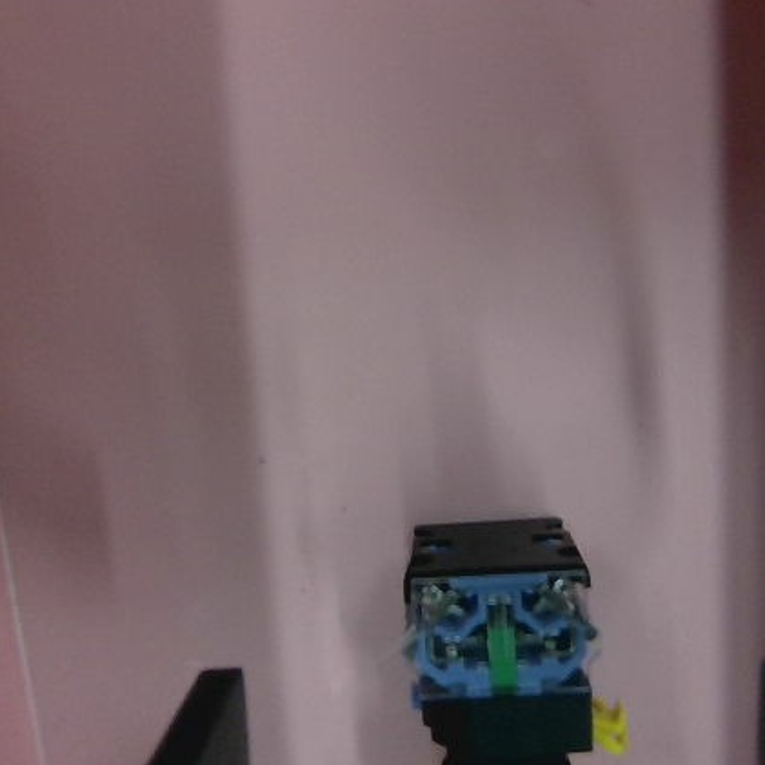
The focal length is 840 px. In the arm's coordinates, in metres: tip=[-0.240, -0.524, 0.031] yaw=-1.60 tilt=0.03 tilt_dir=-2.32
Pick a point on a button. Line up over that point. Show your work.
Button: pixel (502, 638)
Going straight down, the gripper lands at: (496, 682)
Gap right in the picture ≈ 0.001 m
Gap up in the picture ≈ 0.010 m
Picture right, in the arm's axes = (cos(yaw), sin(yaw)) = (cos(-1.60), sin(-1.60)) = (-0.029, -1.000)
Picture up, in the arm's axes = (-sin(yaw), cos(yaw)) = (1.000, -0.029)
Move = gap right × picture right + gap up × picture up = 0.001 × (-0.029, -1.000) + 0.010 × (1.000, -0.029) = (0.010, -0.001) m
Target = tip + move = (-0.240, -0.524) + (0.010, -0.001) = (-0.230, -0.525) m
Distance to move = √(0.010² + (-0.001)²) = 0.010 m
Lined up already (within 0.02 m)? 0.010 < 0.02, so yes
